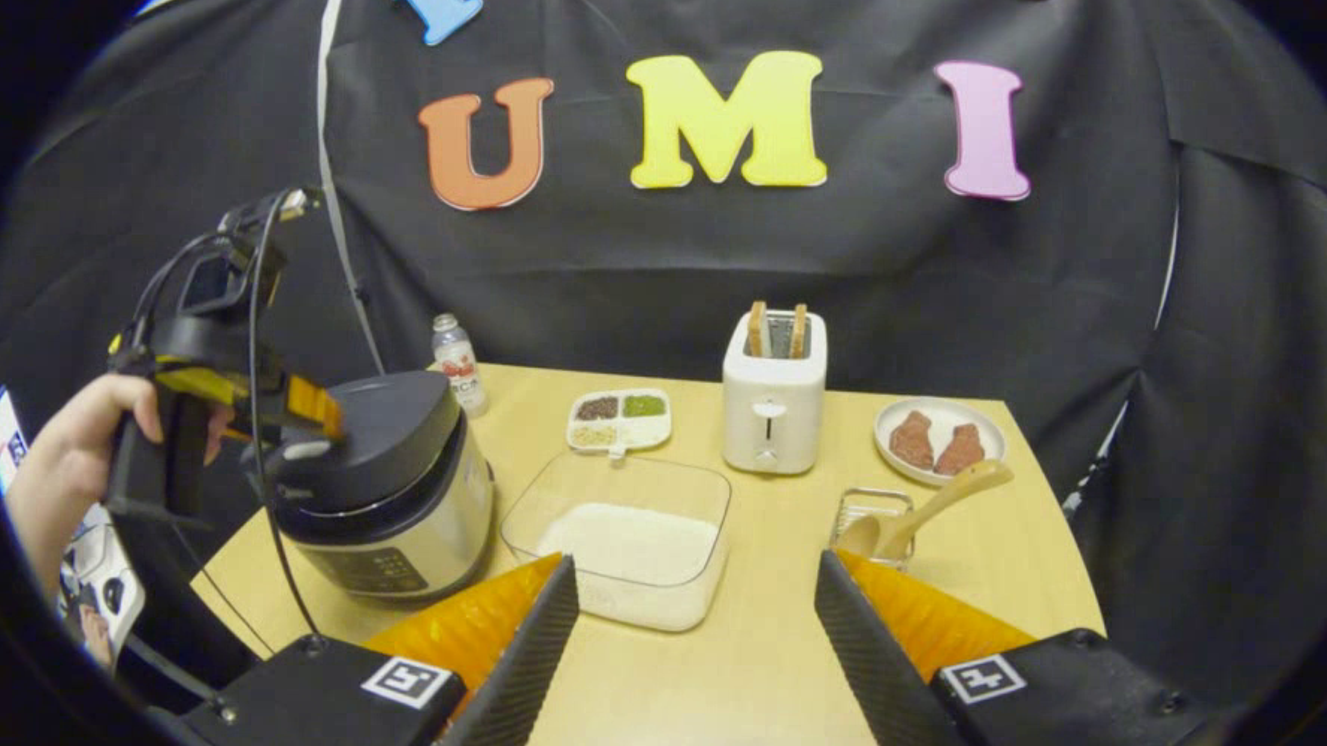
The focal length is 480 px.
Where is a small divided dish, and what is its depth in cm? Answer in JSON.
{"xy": [619, 419], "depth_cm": 73.0}
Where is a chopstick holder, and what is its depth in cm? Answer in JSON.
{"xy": [873, 523], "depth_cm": 40.4}
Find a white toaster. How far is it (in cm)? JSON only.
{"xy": [774, 411], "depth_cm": 55.1}
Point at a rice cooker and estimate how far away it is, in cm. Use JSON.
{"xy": [383, 486], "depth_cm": 31.9}
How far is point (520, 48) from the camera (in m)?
0.687
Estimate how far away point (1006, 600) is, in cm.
37.0
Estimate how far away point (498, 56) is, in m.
0.692
